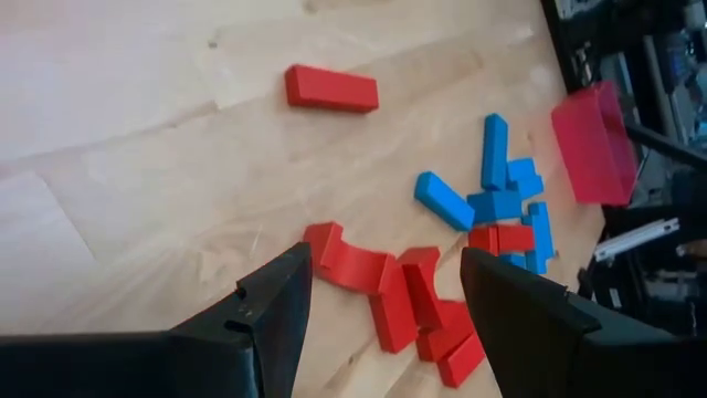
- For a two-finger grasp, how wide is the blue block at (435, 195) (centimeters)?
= 2.8
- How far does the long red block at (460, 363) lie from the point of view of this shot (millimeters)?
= 316
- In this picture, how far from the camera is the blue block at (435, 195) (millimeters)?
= 324
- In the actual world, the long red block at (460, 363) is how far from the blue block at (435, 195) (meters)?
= 0.151
